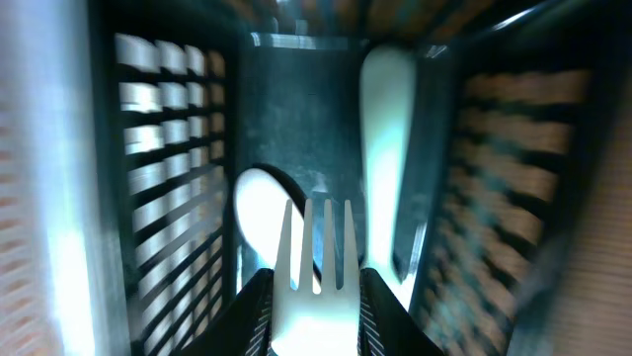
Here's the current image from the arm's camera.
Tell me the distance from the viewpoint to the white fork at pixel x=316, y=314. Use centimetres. Approx. 8.6 centimetres.
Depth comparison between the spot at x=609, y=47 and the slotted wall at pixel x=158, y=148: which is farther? The slotted wall at pixel x=158, y=148.
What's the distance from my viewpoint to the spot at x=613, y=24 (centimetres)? Approx. 7.2 centimetres.
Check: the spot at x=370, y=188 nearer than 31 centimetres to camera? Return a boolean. True
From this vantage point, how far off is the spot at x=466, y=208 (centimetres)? Approx. 12.8 centimetres.
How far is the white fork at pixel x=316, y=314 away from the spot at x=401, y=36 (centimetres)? Approx. 12.1 centimetres.
